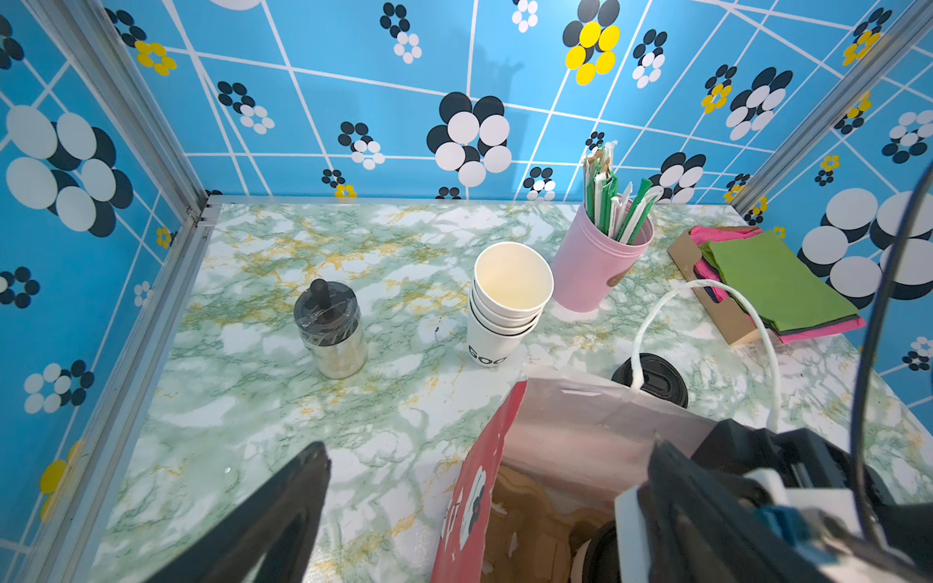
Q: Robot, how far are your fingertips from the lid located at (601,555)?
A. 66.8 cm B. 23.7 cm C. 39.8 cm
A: B. 23.7 cm
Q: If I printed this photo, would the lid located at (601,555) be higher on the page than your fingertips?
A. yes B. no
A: B. no
